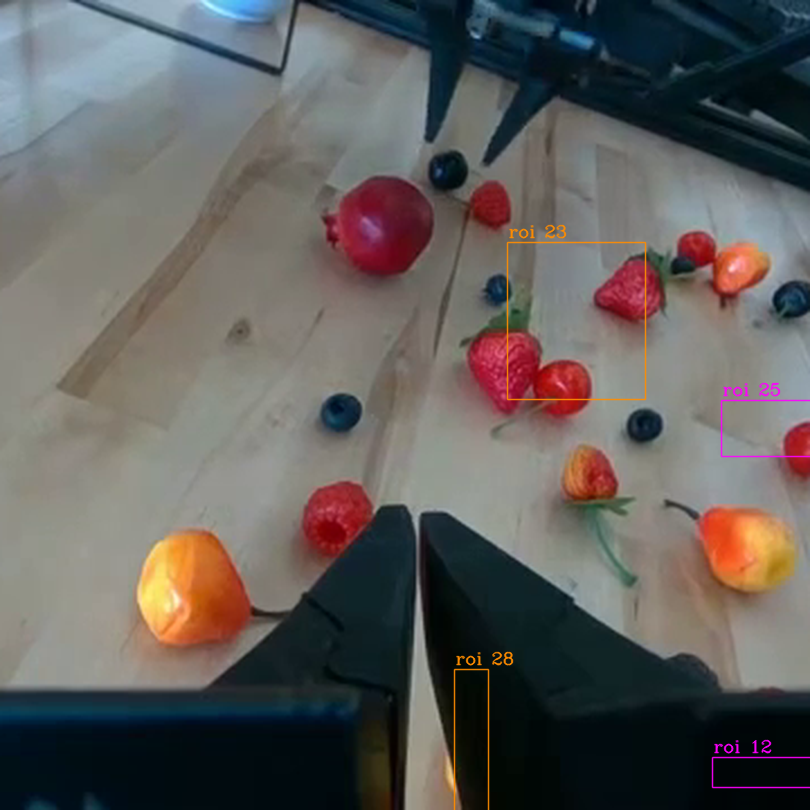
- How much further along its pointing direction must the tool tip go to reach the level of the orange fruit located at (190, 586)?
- ~79 millimetres
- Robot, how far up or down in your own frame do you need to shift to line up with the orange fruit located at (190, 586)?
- down: 61 millimetres
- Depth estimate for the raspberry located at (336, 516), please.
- ~251 millimetres
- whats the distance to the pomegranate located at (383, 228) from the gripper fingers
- ~274 millimetres
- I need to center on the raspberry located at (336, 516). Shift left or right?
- left
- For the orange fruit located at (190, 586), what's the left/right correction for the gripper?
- left: 56 millimetres
